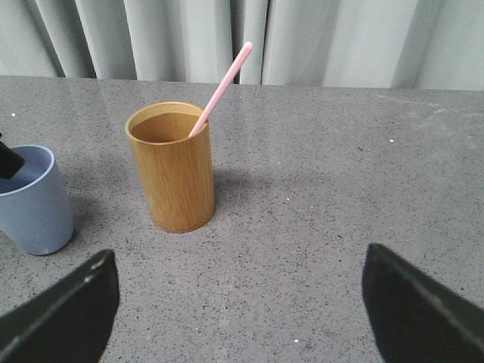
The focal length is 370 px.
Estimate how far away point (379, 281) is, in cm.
10.4
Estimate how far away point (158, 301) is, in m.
0.365
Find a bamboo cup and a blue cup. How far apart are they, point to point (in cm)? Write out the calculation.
Bamboo cup: pixel (174, 162), depth ≈ 35.8 cm
Blue cup: pixel (35, 212), depth ≈ 36.0 cm
Offset in the image plane ≈ 14.1 cm
Depth offset = 36.0 − 35.8 = 0.2 cm
Total distance = √(offset in the image plane² + depth offset²) = √(14.1² + 0.2²) = 14.1 cm
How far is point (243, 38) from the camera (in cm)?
65.6
